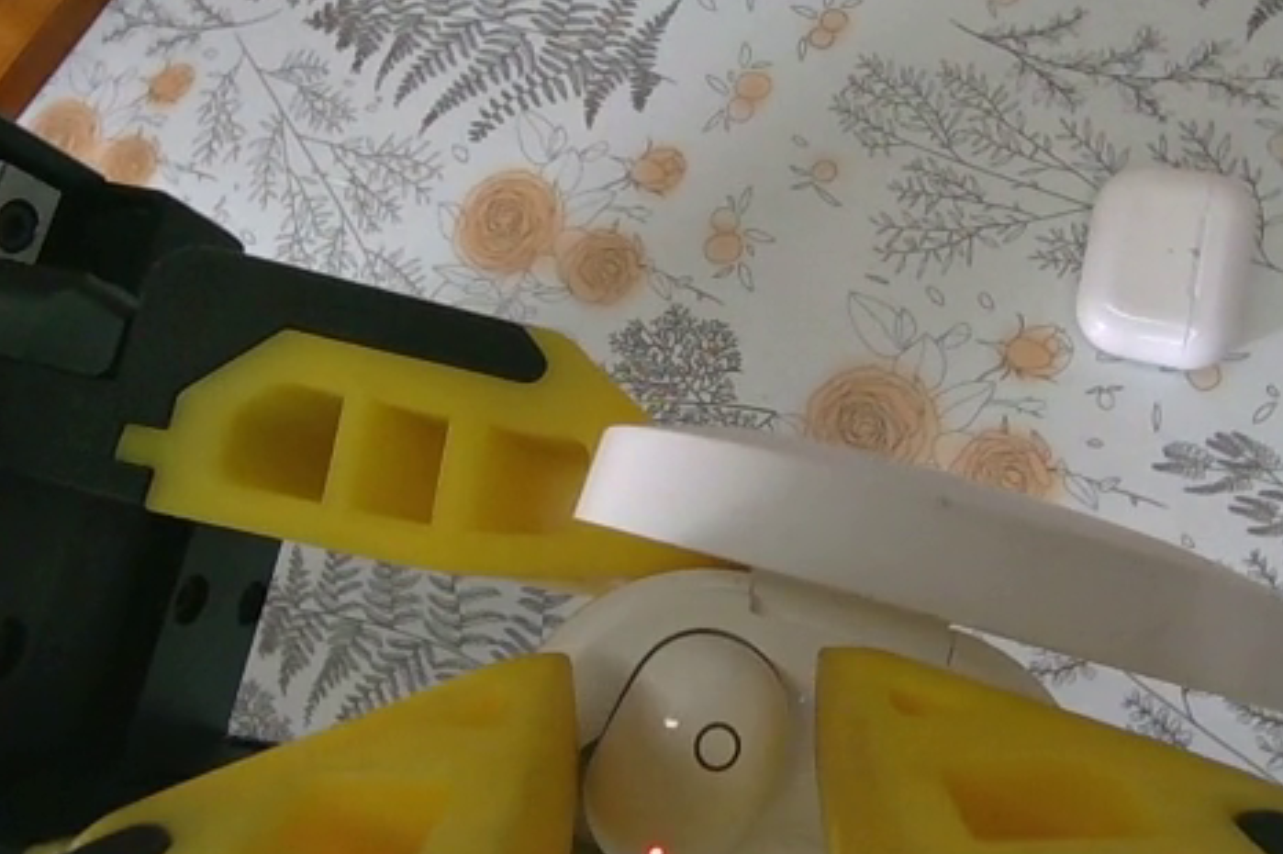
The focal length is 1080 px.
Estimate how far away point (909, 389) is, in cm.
33.2
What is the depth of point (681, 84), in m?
0.388
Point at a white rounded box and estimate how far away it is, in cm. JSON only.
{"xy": [1163, 263], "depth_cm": 30.5}
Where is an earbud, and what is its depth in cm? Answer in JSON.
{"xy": [689, 753], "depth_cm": 9.2}
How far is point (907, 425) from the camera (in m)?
0.328
